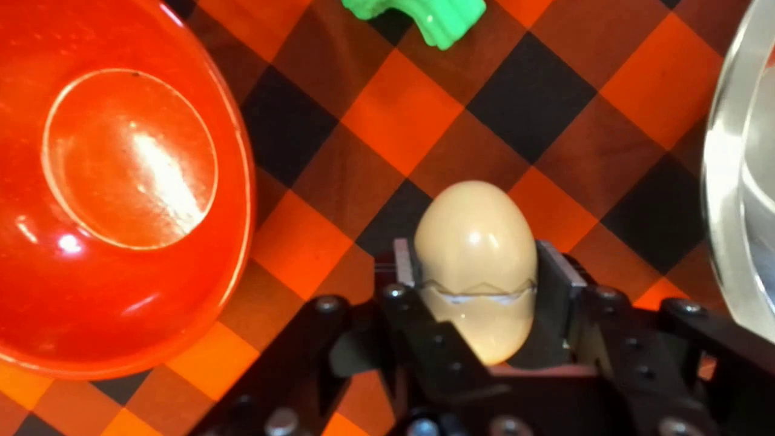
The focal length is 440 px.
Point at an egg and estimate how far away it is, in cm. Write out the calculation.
Pixel: (474, 243)
Endpoints: (422, 278), (536, 267)
Size in the image = √((536 − 422)² + (278 − 267)²) = 115 px
Real size ≈ 3.9 cm
Distance from the camera = focal length × real size / size in the image = 440 × 3.9 / 115 = 14.9 cm
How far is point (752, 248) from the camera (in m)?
0.18
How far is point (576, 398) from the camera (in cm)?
9.1
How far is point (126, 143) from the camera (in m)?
0.21
